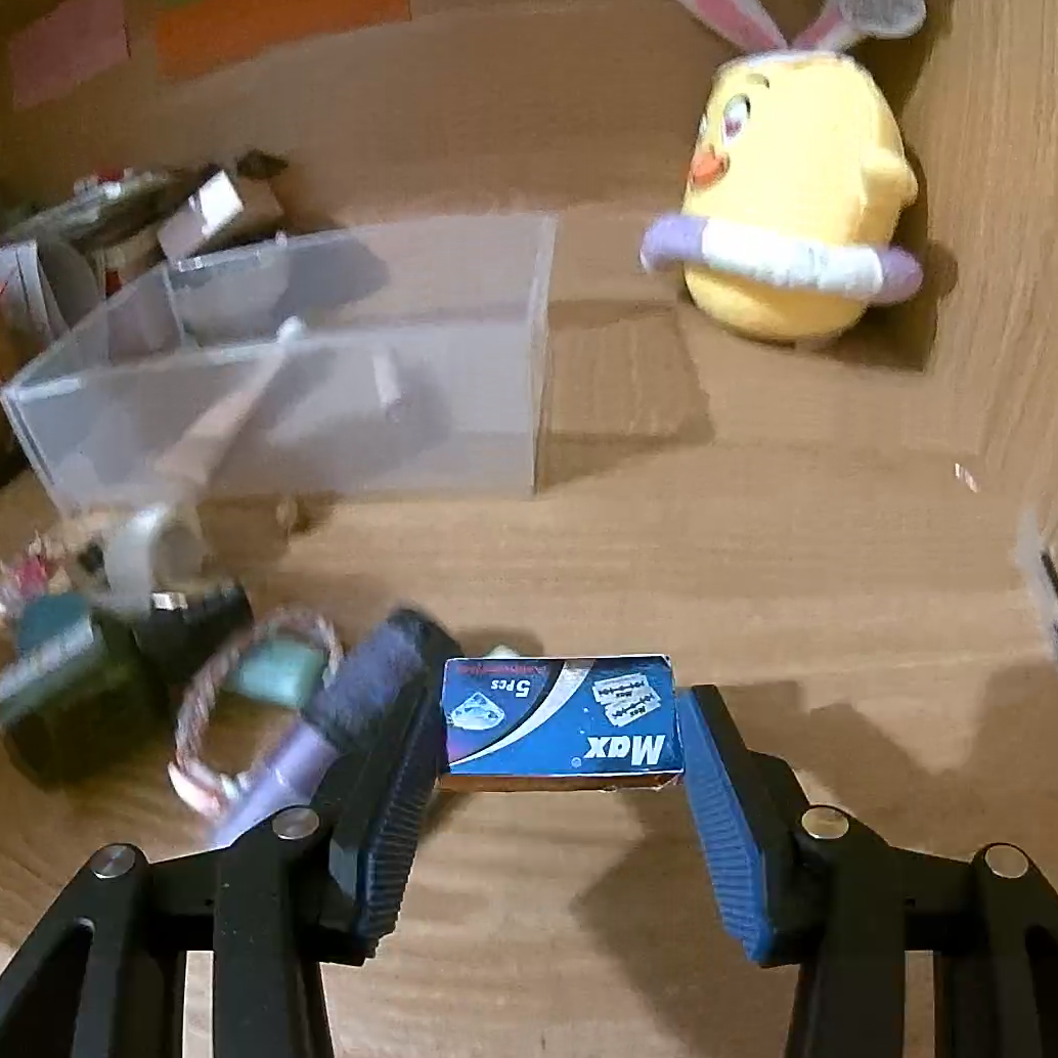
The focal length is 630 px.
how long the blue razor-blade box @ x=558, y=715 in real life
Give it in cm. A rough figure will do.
4
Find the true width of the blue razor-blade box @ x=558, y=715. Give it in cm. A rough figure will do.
2
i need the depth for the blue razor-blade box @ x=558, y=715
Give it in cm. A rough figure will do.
11
